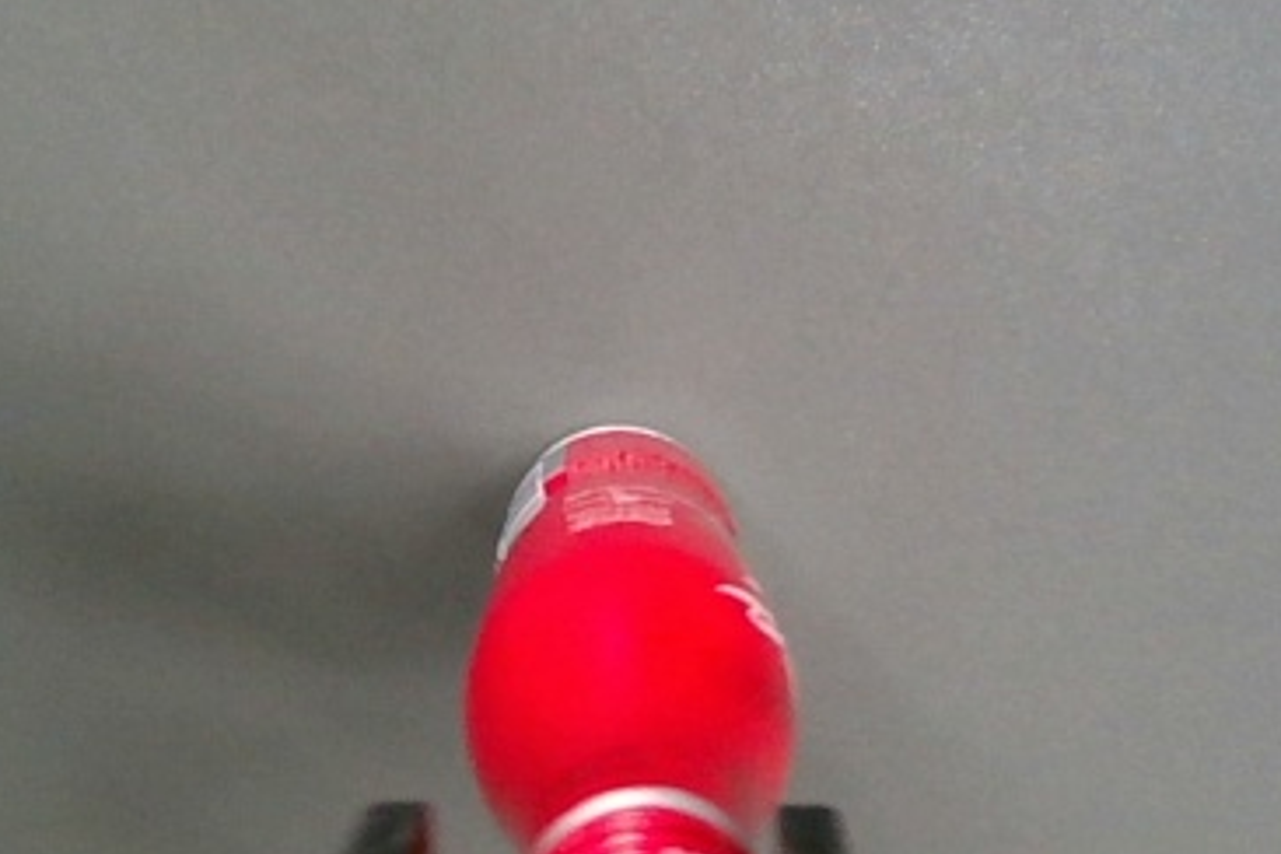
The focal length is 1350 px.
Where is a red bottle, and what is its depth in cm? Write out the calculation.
Location: (628, 673)
Edge pixels: (485, 787), (788, 753)
Size in pixels = sqrt((788 - 485)^2 + (787 - 753)^2) = 305 px
Real size ≈ 3.9 cm
Distance from the camera = focal length * real size / size in pixels = 1350 * 3.9 / 305 = 17.3 cm
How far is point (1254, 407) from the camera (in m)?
0.308
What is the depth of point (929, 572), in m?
0.307
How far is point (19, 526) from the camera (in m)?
0.289
